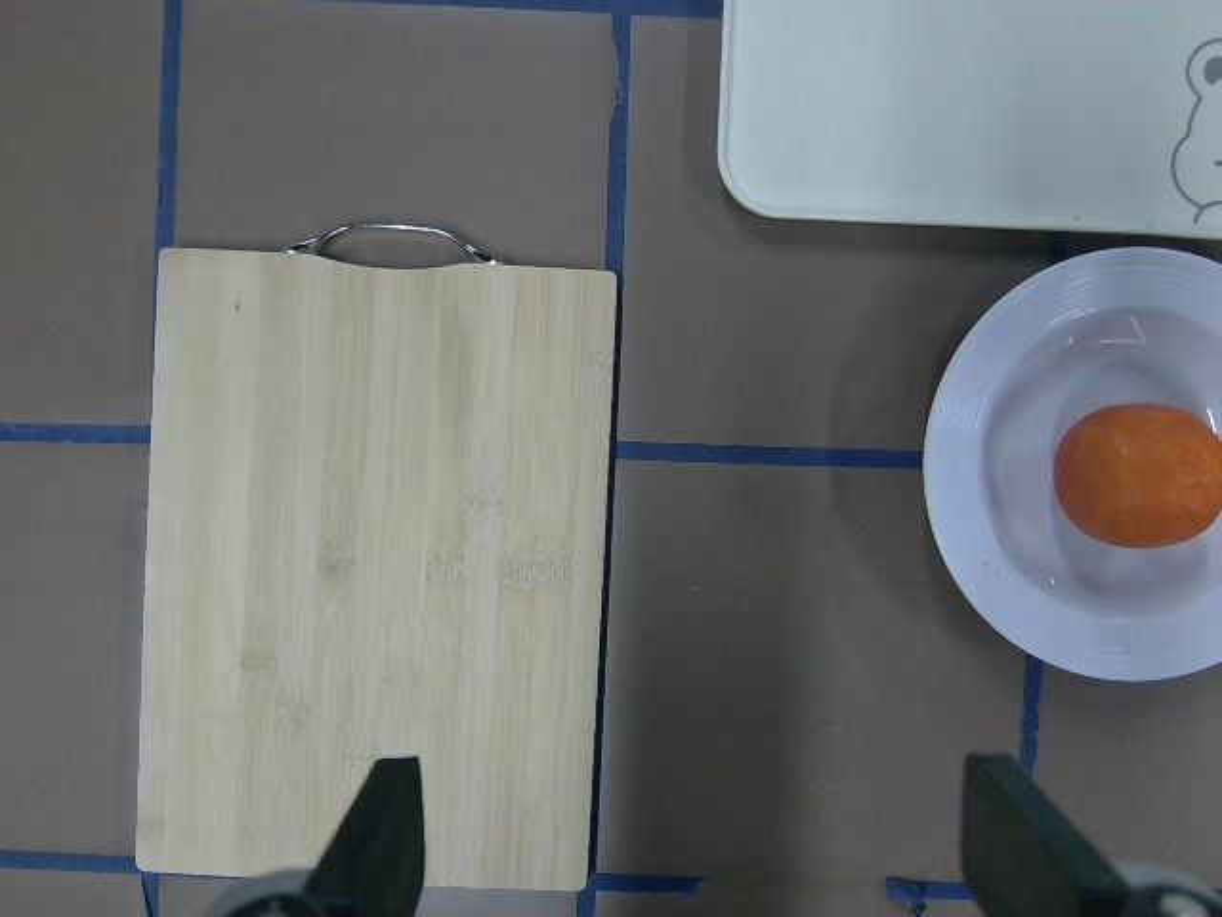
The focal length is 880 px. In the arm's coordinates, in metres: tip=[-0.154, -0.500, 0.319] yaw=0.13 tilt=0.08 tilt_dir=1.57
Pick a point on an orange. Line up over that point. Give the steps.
Orange: pixel (1135, 467)
Spot straight below the gripper: (633, 552)
Gap right in the image ≈ 0.236 m
Gap up in the image ≈ 0.047 m
Image right, in the arm's axes = (cos(yaw), sin(yaw)) = (cos(0.13), sin(0.13)) = (0.992, 0.130)
Image up, in the arm's axes = (-sin(yaw), cos(yaw)) = (-0.130, 0.992)
Move = gap right × image right + gap up × image up = 0.236 × (0.992, 0.130) + 0.047 × (-0.130, 0.992) = (0.228, 0.077) m
New position = tip + move = (-0.154, -0.500) + (0.228, 0.077) = (0.074, -0.423) m
Length of the move = √(0.228² + 0.077²) = 0.241 m
Lined up to begin with (within 0.02 m)? 0.241 ≥ 0.02, so no
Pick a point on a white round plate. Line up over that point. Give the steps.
White round plate: pixel (1114, 325)
Spot straight below the gripper: (633, 552)
Gap right in the image ≈ 0.252 m
Gap up in the image ≈ 0.119 m
Image right, in the arm's axes = (cos(yaw), sin(yaw)) = (cos(0.13), sin(0.13)) = (0.992, 0.130)
Image up, in the arm's axes = (-sin(yaw), cos(yaw)) = (-0.130, 0.992)
Move = gap right × image right + gap up × image up = 0.252 × (0.992, 0.130) + 0.119 × (-0.130, 0.992) = (0.235, 0.151) m
New position = tip + move = (-0.154, -0.500) + (0.235, 0.151) = (0.081, -0.349) m
Length of the move = √(0.235² + 0.151²) = 0.279 m
Lined up to begin with (within 0.02 m)? 0.279 ≥ 0.02, so no
